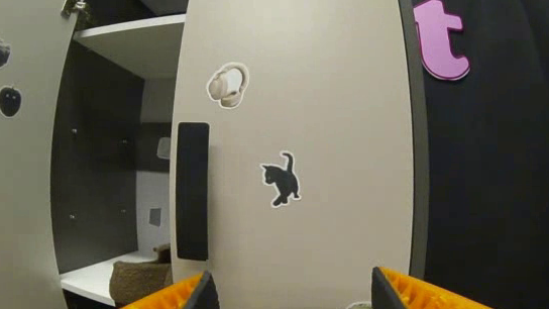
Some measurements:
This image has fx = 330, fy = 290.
Out of the surface at [259, 78] and the surface at [112, 188], the one further from the camera is the surface at [112, 188].
The depth of the surface at [355, 262] is 30.7cm.
In this image, the depth of the surface at [122, 288] is roughly 34.7cm.
